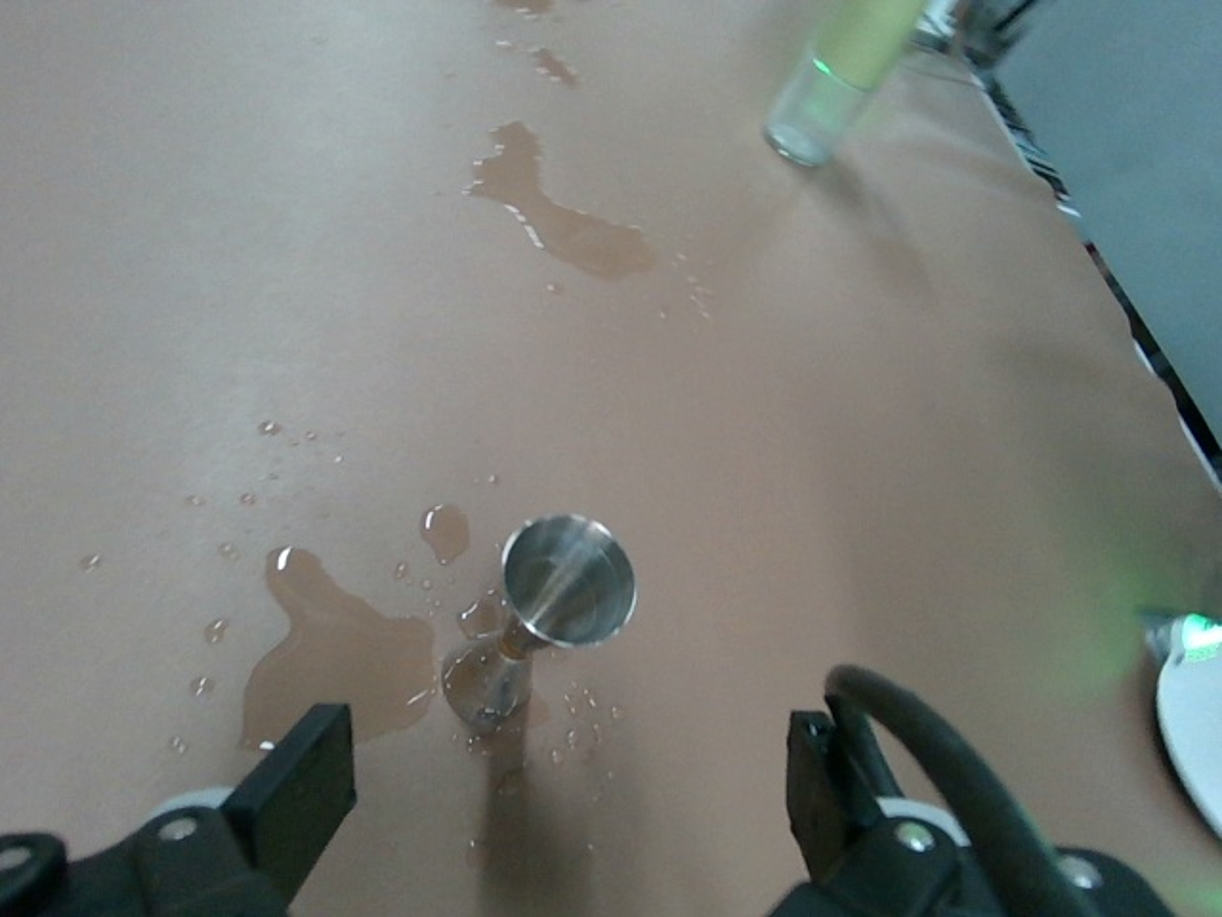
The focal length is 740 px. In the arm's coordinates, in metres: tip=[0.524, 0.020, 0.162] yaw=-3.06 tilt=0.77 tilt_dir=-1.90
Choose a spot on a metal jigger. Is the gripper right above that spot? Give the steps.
Metal jigger: at (566, 572)
Where the gripper would land: (444, 850)
Error right in the picture ≈ 0.020 m
Error up in the picture ≈ 0.082 m
Picture right, in the arm's axes = (cos(yaw), sin(yaw)) = (cos(-3.06), sin(-3.06)) = (-0.997, -0.082)
Picture up, in the arm's axes = (-sin(yaw), cos(yaw)) = (0.082, -0.997)
Move = error right × picture right + error up × picture up = 0.020 × (-0.997, -0.082) + 0.082 × (0.082, -0.997) = (-0.013, -0.083) m
New position = tip + move = (0.524, 0.020) + (-0.013, -0.083) = (0.511, -0.063) m
Distance to move = √((-0.013)² + (-0.083)²) = 0.084 m
Lined up (within 0.02 m)? 0.084 ≥ 0.02, so no
